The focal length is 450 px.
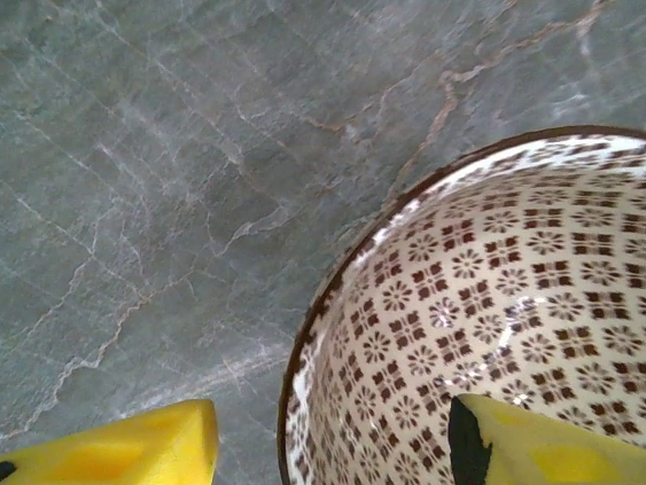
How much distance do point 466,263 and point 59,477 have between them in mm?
113

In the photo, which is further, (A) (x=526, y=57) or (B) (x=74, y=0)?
(A) (x=526, y=57)

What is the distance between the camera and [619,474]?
0.198ft

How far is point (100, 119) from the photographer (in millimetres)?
125

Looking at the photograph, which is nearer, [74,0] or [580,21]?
[74,0]

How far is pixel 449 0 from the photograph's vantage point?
134mm

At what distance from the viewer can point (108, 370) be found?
0.451 ft

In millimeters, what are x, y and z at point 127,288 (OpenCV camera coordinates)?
(-58, 14, 134)

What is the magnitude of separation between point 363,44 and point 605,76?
82 millimetres

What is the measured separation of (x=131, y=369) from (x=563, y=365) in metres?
0.135

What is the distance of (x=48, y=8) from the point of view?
11.8 cm

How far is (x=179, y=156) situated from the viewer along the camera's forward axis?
0.130 metres

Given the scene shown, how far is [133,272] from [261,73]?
6.9 centimetres

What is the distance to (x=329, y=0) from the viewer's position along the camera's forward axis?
0.423 ft

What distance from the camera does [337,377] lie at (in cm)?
12.2

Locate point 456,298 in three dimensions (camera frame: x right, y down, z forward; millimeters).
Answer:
(41, 17, 139)

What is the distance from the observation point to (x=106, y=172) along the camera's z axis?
0.418 ft

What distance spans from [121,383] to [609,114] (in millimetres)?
181

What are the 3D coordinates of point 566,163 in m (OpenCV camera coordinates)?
(0.050, -0.016, 0.092)

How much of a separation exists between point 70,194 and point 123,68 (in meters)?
0.038
